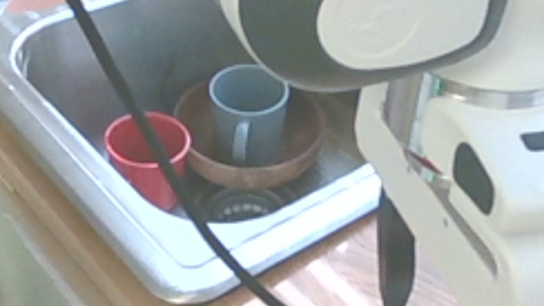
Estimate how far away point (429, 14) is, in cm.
32.9
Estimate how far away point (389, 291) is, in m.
0.559
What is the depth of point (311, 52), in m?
0.331
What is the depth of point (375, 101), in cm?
51.7
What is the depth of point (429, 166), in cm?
43.4
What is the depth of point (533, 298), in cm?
37.6
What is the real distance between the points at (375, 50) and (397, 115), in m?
0.099
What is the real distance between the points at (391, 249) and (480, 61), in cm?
19.2
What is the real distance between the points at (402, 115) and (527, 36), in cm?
7.3
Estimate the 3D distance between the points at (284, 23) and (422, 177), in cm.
17.7
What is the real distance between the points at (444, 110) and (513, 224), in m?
0.059
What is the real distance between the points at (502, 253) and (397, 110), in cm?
8.4
